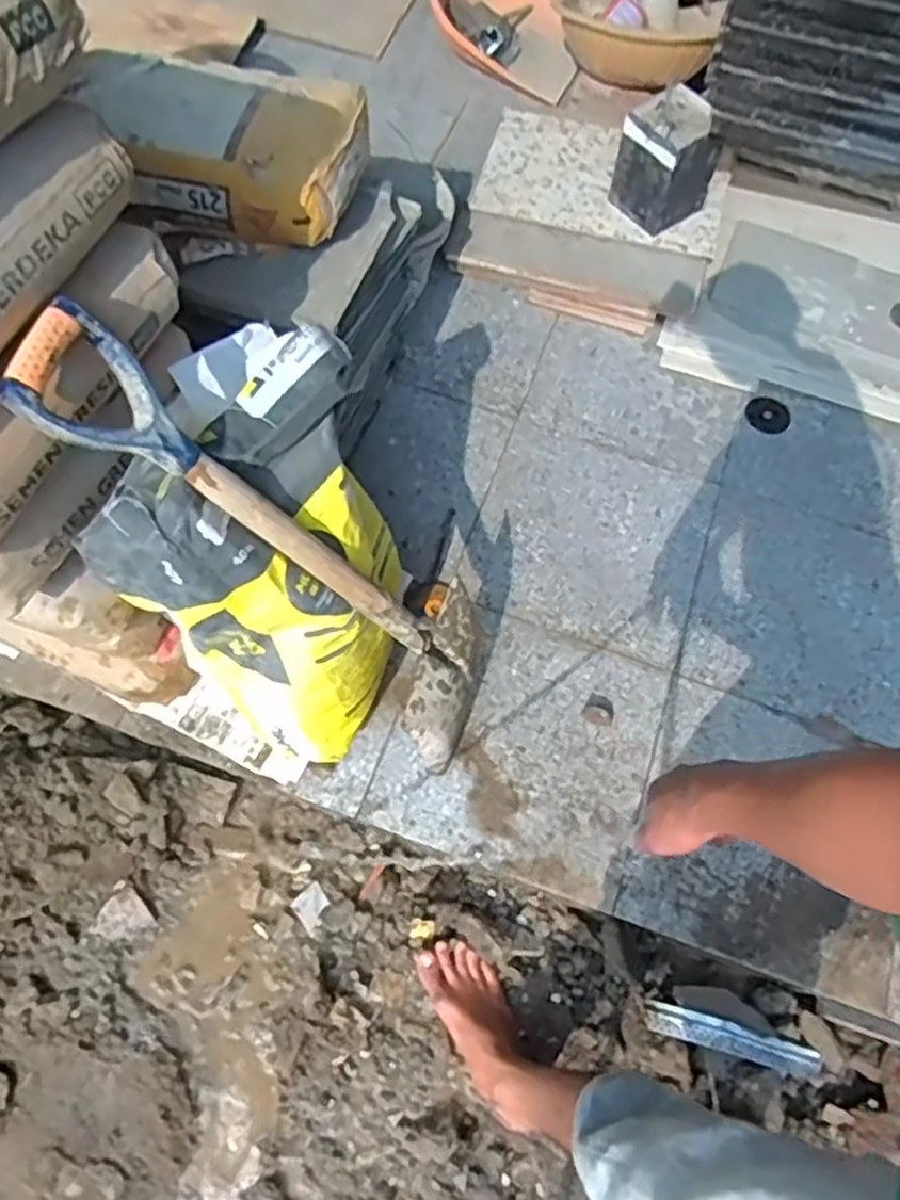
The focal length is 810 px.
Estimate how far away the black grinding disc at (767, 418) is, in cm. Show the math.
Opposite edges: (744, 415), (790, 415)
True size ≈ 9.0 cm
Size in the image = 790 - 744 = 46 px
Depth = focal length · true size / size in the image = 810 · 9.0 / 46 = 158.5 cm
